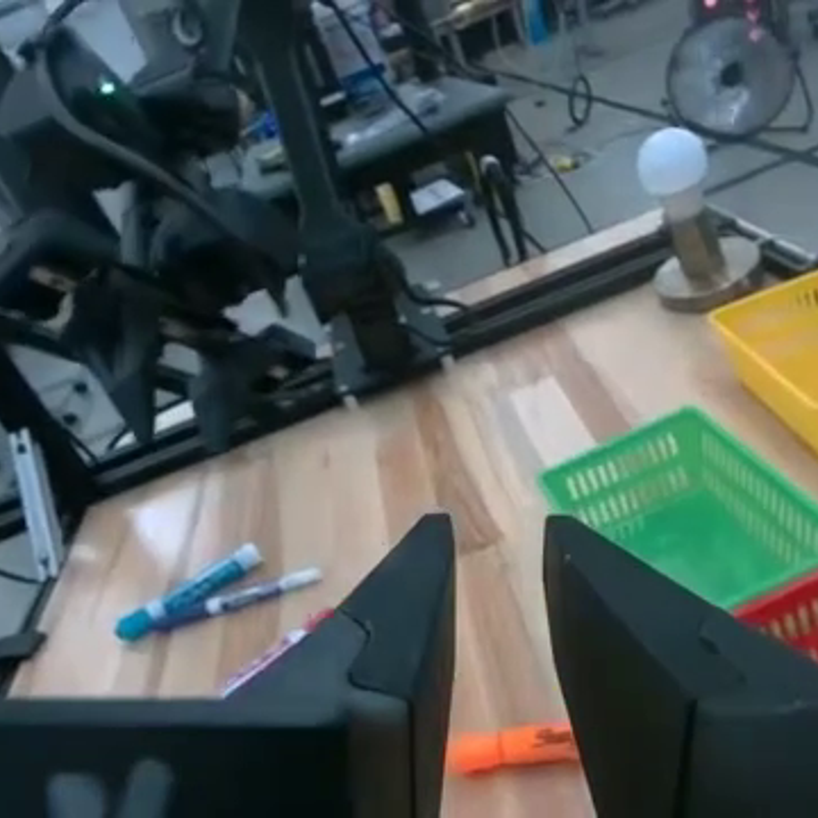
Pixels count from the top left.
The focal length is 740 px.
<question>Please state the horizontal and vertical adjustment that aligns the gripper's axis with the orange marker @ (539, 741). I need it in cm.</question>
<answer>4.4 to the right / 22.4 down</answer>
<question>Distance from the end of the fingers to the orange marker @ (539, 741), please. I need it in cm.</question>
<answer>29.5</answer>
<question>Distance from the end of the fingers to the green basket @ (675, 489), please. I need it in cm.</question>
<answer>39.9</answer>
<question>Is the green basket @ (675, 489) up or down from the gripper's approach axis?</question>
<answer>down</answer>
